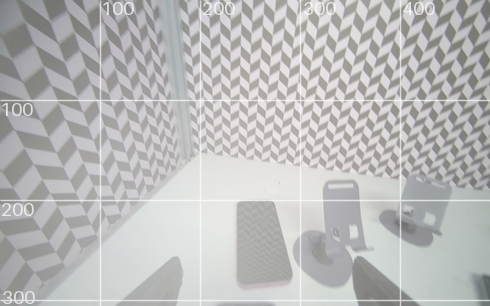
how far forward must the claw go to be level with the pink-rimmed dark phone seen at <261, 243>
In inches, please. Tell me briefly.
About 4.7 in along the axis.

